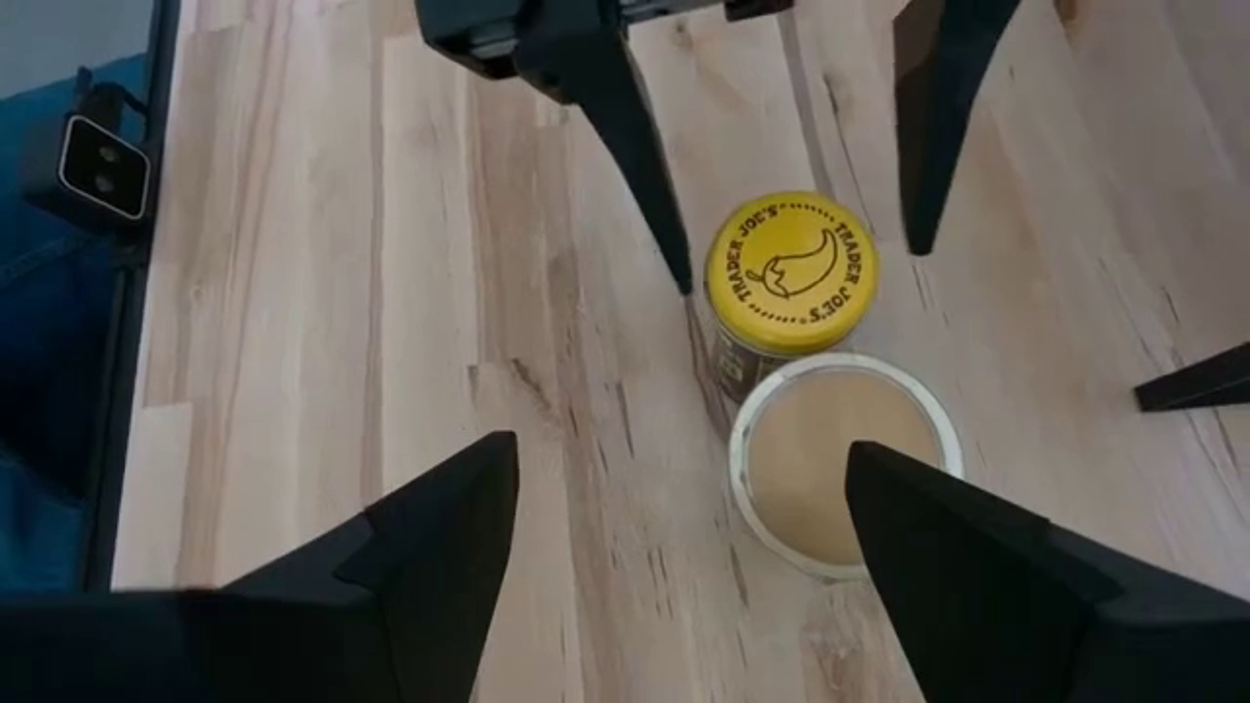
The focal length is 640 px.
The yellow jar at 791,256 width, in m? Reply in plain English.
Answer:
Something like 0.049 m.
Tell me the distance between the tan-lidded jar at 840,399 and the yellow jar at 791,256. I need it in m. Reply in plain English.
Answer:
Somewhere around 0.043 m.
